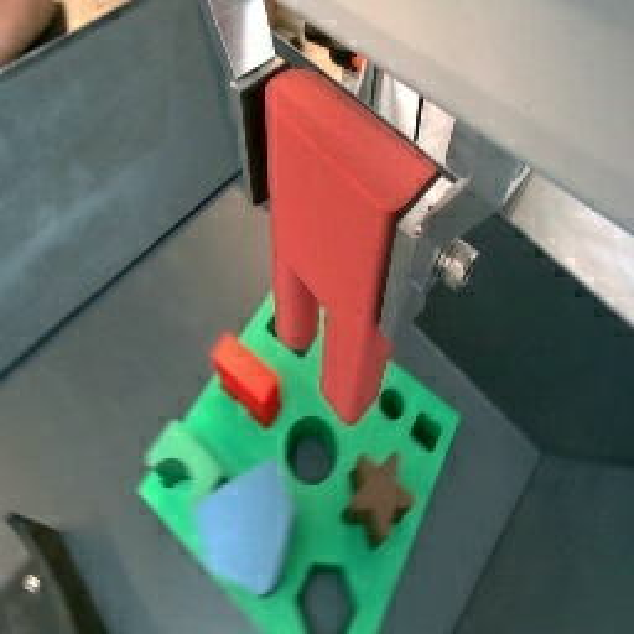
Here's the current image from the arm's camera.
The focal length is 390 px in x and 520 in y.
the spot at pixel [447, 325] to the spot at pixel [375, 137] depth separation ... 343 mm.
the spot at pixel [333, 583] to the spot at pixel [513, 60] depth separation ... 314 mm.
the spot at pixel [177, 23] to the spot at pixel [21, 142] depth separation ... 81 mm.
